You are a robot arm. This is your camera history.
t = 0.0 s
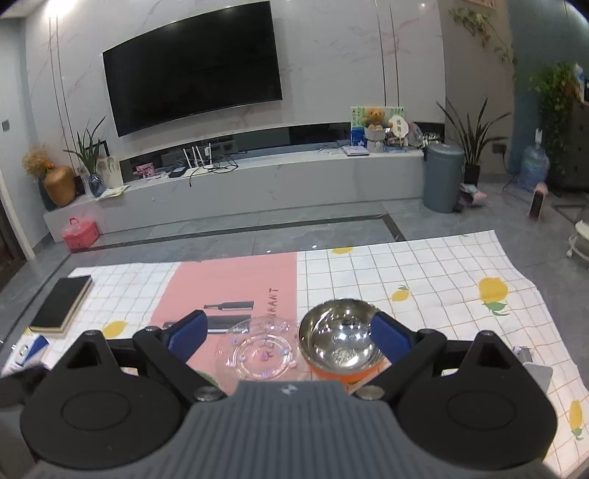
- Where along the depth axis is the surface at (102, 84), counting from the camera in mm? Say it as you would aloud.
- one thousand four hundred millimetres
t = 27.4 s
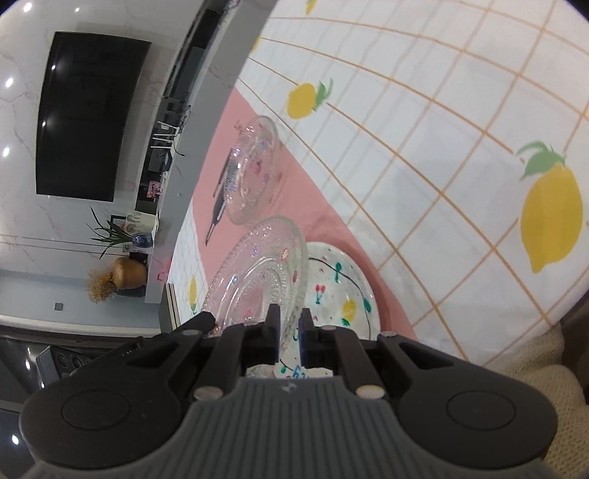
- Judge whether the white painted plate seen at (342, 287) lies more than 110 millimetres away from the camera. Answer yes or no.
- yes
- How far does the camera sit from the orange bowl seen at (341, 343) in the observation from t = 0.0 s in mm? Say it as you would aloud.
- three hundred sixty-two millimetres
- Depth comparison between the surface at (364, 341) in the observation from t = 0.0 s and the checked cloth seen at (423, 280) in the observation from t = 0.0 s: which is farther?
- the checked cloth seen at (423, 280) in the observation from t = 0.0 s
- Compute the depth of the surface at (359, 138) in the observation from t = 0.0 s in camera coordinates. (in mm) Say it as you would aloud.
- one thousand six hundred ninety-three millimetres
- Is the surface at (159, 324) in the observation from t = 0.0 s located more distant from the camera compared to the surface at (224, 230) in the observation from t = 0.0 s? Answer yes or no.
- no
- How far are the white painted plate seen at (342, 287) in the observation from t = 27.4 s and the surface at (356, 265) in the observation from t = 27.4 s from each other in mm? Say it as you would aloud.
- twenty-seven millimetres
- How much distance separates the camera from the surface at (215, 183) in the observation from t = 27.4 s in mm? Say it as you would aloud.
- four hundred eighty-eight millimetres
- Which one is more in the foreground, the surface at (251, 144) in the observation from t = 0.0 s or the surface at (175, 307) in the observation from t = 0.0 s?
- the surface at (175, 307) in the observation from t = 0.0 s
